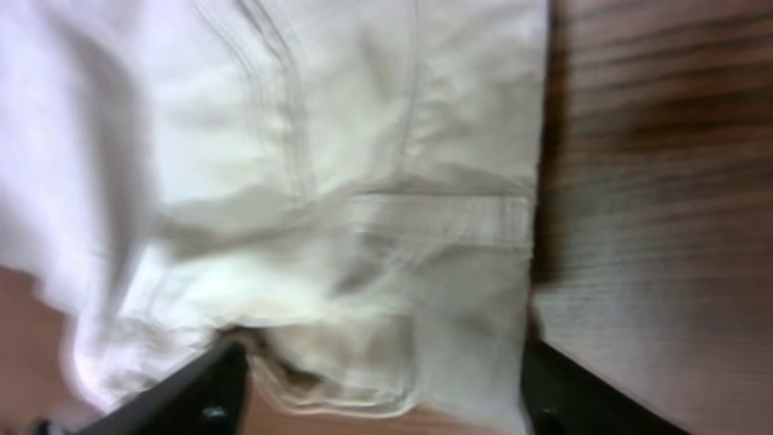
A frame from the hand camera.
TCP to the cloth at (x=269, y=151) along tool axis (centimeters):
8
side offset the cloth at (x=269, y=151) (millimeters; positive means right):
-46
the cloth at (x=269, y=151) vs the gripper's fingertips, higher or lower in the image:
higher
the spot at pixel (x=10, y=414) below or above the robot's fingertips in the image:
below
